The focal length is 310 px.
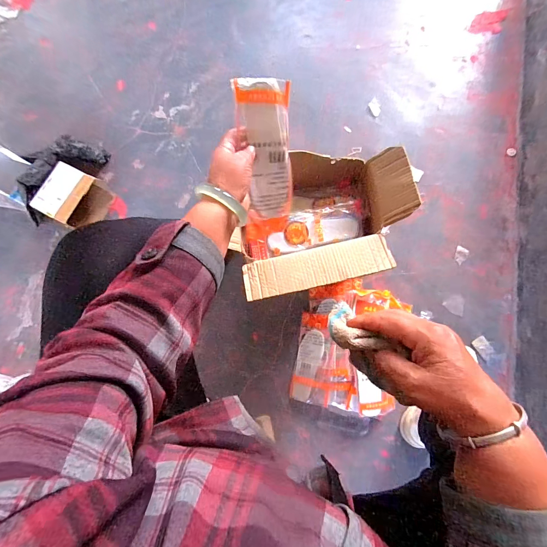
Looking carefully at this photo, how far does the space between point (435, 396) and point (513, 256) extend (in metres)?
0.714

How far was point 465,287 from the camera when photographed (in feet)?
2.510

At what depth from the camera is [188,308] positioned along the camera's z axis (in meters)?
0.318

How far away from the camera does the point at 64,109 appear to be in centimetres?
89.1

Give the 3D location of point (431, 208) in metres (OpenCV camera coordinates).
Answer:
(0.401, -0.166, 0.790)

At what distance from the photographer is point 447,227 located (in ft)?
2.560

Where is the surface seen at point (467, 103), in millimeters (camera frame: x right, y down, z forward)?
(542, -475, 869)

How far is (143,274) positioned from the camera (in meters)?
0.307

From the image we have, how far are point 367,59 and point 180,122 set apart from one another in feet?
1.863

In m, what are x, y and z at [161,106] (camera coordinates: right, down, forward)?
(-0.320, -0.477, 0.887)

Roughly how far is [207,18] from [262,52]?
0.654ft

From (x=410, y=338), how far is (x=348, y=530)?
0.144 m

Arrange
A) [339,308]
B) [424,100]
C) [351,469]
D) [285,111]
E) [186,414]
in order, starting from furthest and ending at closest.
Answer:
[424,100], [351,469], [285,111], [186,414], [339,308]

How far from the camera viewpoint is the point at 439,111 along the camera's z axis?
86.0 centimetres

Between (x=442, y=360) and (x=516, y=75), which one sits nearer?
(x=442, y=360)

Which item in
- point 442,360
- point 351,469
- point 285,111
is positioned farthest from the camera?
point 351,469

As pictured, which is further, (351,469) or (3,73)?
(3,73)

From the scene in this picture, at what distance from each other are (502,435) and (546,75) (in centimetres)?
97.6

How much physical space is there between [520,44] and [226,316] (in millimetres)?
1154

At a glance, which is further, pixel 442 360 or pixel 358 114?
pixel 358 114

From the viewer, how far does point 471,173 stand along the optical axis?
82.5cm

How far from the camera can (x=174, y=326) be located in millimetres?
300

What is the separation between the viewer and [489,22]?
0.934 m
